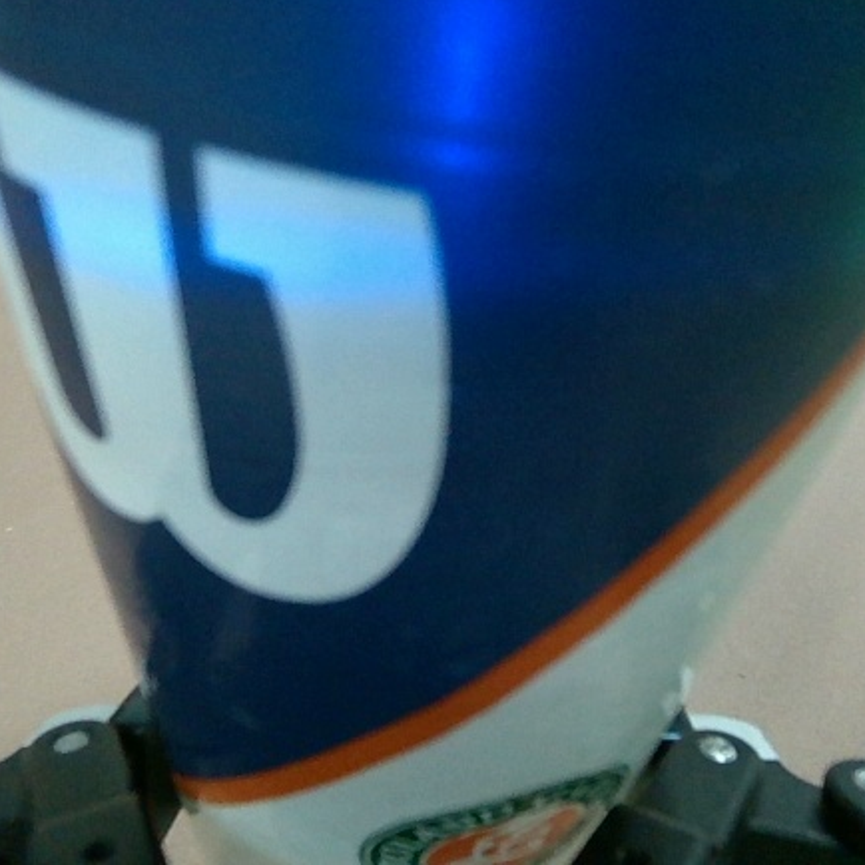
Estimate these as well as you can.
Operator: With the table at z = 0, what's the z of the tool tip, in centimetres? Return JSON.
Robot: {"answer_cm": 4.8}
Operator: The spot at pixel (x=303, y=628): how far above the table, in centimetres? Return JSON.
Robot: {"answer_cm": 14.7}
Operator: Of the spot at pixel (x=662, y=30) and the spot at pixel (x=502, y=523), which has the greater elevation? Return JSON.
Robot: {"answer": "spot at pixel (x=662, y=30)"}
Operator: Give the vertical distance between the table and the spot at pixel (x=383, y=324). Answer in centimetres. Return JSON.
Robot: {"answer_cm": 17.4}
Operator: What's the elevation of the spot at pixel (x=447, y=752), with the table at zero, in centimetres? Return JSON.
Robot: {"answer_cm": 13.6}
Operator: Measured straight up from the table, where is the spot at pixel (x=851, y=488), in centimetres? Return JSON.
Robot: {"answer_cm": 0.0}
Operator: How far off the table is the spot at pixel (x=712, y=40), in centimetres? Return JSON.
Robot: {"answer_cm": 19.2}
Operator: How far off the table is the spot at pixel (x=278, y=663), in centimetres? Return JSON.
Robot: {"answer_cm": 14.2}
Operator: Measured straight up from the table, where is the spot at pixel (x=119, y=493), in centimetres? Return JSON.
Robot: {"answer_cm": 15.2}
